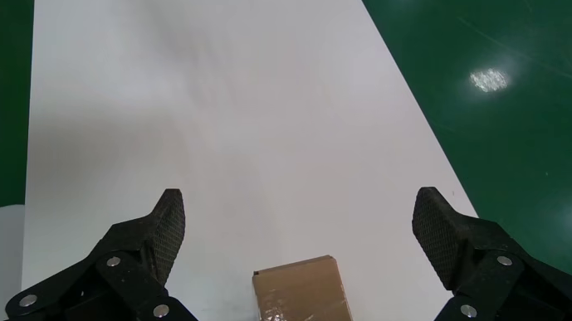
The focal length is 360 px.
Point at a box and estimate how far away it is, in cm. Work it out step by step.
Location: (300, 298)
Edge pixels: (260, 316), (345, 297)
Apparent size = sqrt((345 - 260)**2 + (316 - 297)**2) = 87 px
Physical size ~ 5.0 cm
Distance from the camera = focal length * physical size / apparent size = 360 * 5.0 / 87 = 20.7 cm
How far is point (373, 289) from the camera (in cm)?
42.7
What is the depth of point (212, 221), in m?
0.466
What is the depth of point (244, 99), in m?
0.538
